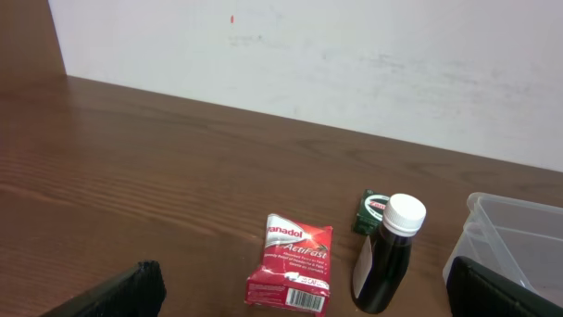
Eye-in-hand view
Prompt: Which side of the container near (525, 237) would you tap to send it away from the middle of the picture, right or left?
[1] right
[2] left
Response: 2

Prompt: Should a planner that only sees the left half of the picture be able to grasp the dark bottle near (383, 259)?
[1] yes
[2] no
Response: 2

